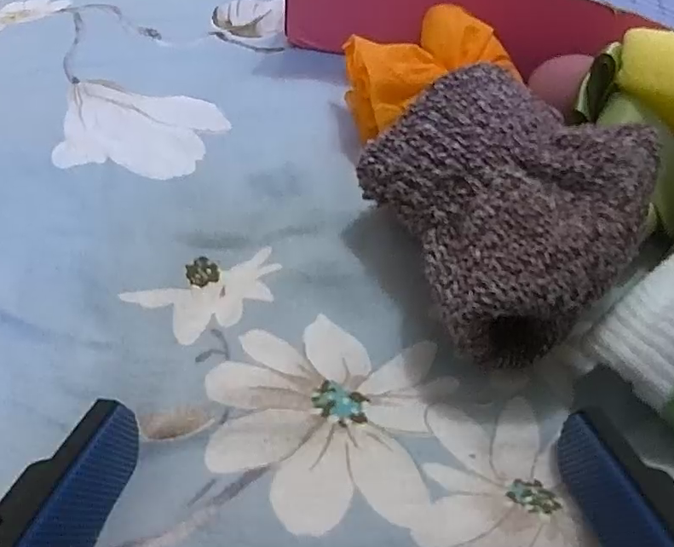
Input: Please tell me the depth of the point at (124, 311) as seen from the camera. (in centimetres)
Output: 12.2 cm
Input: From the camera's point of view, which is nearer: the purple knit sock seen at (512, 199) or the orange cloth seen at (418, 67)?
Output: The purple knit sock
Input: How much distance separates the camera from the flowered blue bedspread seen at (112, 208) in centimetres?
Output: 14.3 cm
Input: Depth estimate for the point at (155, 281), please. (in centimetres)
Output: 13.0 cm
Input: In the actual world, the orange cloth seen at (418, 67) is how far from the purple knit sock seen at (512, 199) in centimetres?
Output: 7.1 cm
